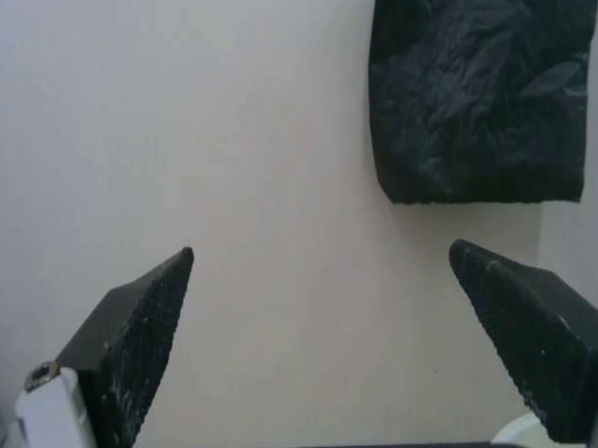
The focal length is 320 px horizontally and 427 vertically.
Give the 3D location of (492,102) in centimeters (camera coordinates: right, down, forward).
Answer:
(28.1, -13.3, 45.9)

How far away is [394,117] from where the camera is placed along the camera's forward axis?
49.6 centimetres

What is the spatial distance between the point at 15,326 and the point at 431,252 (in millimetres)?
859

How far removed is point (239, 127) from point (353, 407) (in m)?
0.460

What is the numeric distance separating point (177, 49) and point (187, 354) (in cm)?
43.9

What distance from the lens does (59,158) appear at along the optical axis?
1.917 feet

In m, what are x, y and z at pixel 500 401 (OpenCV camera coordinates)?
(0.377, 0.250, 0.590)

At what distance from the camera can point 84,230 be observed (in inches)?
23.93

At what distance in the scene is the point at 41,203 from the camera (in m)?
0.605

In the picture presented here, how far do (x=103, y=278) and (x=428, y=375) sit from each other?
65.2cm

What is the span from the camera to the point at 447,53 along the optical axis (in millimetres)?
457

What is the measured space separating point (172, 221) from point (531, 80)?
60.1 cm

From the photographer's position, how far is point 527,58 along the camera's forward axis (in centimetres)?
44.0

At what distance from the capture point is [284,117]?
52.9cm

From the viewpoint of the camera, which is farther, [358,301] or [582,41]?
[358,301]

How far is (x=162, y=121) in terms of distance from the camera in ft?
1.812

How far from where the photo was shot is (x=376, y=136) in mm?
513

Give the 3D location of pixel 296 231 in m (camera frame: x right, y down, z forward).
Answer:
(-0.006, 0.010, 0.571)

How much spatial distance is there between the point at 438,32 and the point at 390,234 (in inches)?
9.75

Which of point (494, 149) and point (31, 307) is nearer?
point (494, 149)

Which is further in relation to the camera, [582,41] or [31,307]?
[31,307]
